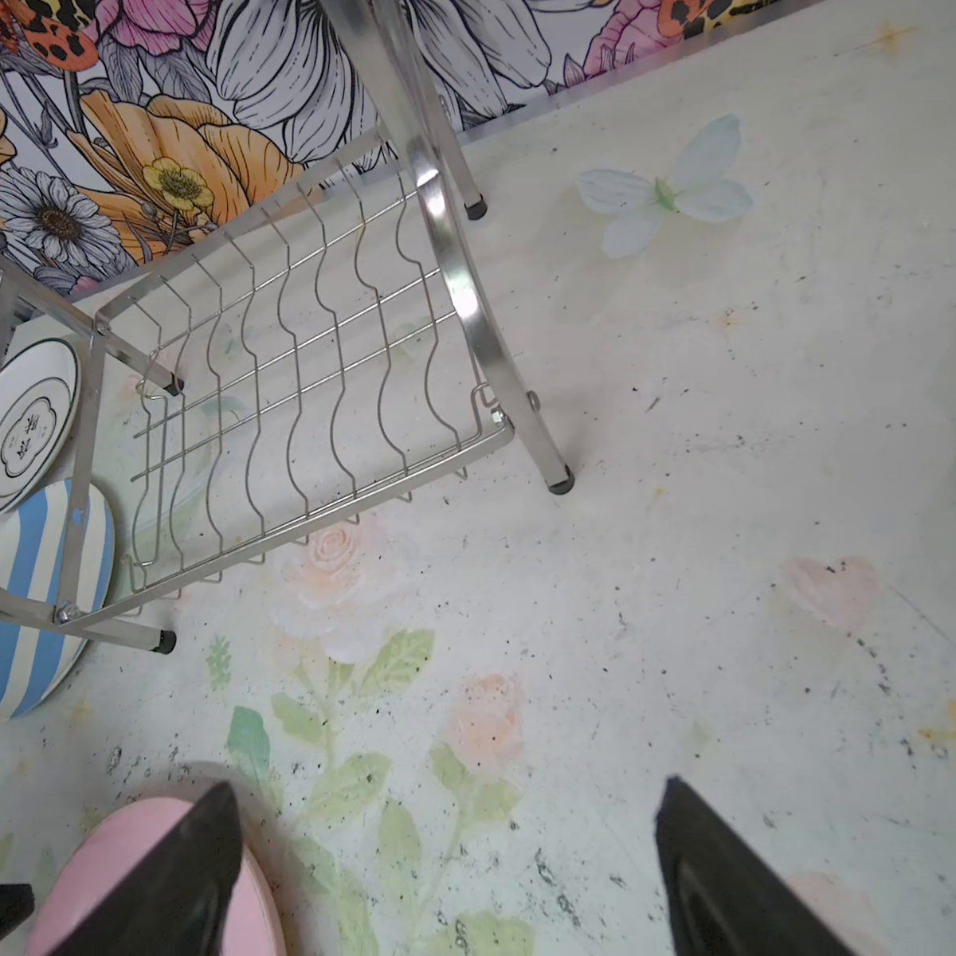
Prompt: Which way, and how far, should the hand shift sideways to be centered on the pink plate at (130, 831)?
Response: 0.200 metres left.

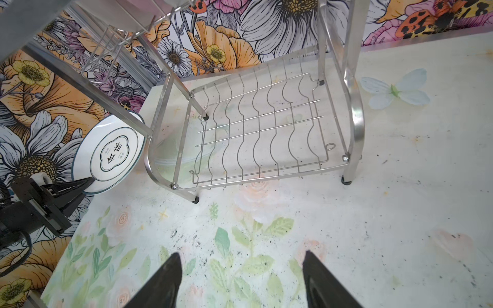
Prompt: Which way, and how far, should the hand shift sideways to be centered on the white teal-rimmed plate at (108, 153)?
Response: 0.308 metres left.

